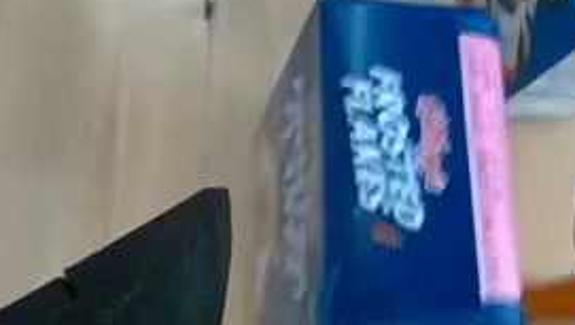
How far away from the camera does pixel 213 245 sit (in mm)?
97

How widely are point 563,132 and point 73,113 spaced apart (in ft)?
0.875

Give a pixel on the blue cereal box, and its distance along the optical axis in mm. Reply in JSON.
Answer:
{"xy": [385, 173], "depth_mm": 131}

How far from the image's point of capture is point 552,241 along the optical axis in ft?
0.873

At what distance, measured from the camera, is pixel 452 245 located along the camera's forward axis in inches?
5.08

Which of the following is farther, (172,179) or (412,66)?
(172,179)

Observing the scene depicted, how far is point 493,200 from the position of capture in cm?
13.2

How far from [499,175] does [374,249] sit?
30 mm

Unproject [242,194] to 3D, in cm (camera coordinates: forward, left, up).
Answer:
(25.4, 1.5, -1.1)

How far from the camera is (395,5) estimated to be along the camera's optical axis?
0.141 meters

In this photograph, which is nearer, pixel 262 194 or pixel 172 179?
pixel 262 194

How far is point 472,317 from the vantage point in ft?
0.419

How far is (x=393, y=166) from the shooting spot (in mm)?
132

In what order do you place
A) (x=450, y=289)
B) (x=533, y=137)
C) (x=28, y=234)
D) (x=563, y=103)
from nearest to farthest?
1. (x=450, y=289)
2. (x=563, y=103)
3. (x=533, y=137)
4. (x=28, y=234)

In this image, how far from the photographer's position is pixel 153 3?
0.425 metres

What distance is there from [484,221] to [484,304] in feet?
0.050

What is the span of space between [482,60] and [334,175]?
0.132ft

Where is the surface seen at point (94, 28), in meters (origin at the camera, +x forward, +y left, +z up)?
(0.415, 0.114, 0.080)
